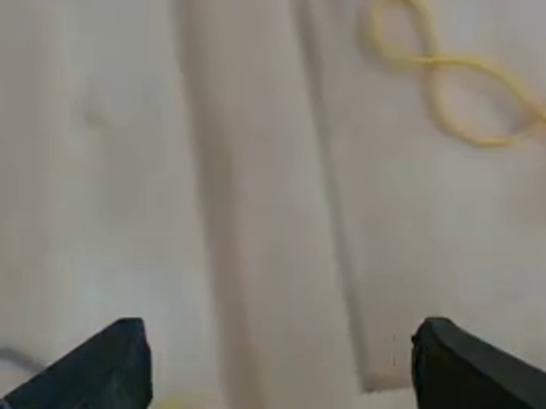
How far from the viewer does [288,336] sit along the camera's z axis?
0.715ft

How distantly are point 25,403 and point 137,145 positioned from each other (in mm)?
164

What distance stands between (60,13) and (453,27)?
0.141 metres

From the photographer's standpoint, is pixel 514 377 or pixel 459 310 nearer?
pixel 514 377

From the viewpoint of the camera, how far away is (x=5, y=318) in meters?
0.212

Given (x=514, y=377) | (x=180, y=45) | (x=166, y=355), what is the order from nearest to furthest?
(x=514, y=377)
(x=166, y=355)
(x=180, y=45)

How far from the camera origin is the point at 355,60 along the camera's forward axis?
0.240 meters

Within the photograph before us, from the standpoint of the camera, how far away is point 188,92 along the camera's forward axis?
0.233 m

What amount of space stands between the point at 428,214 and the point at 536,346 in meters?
0.056

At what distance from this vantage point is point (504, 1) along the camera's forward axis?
248 millimetres

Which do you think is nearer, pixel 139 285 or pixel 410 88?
pixel 139 285

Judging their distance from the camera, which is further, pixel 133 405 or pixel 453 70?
pixel 453 70

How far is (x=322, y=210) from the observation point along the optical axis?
0.228 m

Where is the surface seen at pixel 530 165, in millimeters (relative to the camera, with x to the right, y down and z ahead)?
(89, -13, 236)

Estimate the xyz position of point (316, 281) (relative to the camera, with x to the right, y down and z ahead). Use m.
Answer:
(0.014, 0.026, 0.222)

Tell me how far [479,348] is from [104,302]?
0.149 m

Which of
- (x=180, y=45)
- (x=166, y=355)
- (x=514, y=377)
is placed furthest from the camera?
(x=180, y=45)

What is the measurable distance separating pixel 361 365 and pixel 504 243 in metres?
0.064

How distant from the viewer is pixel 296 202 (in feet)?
0.746

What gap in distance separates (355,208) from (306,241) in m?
0.020

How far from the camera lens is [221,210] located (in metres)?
0.225

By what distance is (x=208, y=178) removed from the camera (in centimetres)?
22.7

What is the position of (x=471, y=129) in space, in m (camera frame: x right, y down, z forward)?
(0.069, -0.026, 0.237)
